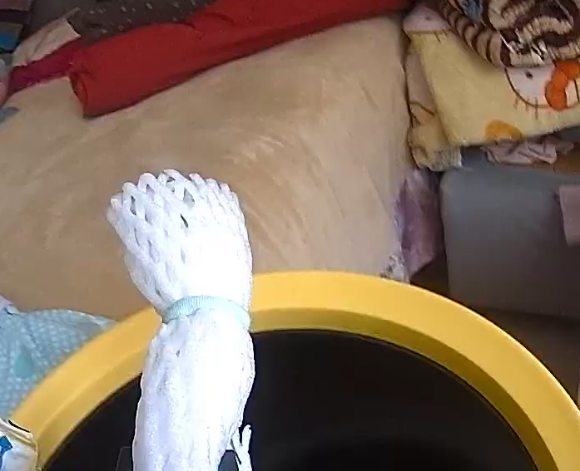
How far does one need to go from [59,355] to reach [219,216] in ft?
0.65

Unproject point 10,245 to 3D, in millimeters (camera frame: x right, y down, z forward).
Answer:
(-293, 2, 485)

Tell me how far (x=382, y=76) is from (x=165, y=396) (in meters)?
0.59

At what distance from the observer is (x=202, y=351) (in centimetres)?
12.5

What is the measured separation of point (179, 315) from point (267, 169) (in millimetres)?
325

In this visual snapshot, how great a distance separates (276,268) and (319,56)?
1.033ft

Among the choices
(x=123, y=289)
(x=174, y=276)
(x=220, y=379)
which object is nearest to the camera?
(x=220, y=379)

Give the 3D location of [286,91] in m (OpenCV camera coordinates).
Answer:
(0.001, -0.156, 0.539)

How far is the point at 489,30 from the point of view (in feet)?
1.78

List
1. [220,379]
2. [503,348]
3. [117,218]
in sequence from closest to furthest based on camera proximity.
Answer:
[220,379]
[117,218]
[503,348]

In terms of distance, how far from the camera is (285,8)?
0.64 m

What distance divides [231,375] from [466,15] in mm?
597

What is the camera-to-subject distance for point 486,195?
0.63 meters

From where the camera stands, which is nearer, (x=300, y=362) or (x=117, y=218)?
(x=117, y=218)

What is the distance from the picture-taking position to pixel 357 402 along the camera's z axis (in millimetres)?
236

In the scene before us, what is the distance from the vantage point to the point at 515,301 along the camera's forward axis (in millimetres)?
663

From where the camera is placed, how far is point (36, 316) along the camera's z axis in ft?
1.08

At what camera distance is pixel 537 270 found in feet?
2.04

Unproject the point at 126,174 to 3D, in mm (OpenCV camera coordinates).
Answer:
(-165, -66, 507)

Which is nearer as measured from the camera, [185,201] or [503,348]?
[185,201]

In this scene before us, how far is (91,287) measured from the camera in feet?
1.20

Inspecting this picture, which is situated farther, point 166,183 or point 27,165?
point 27,165

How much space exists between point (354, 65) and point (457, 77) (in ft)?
0.42
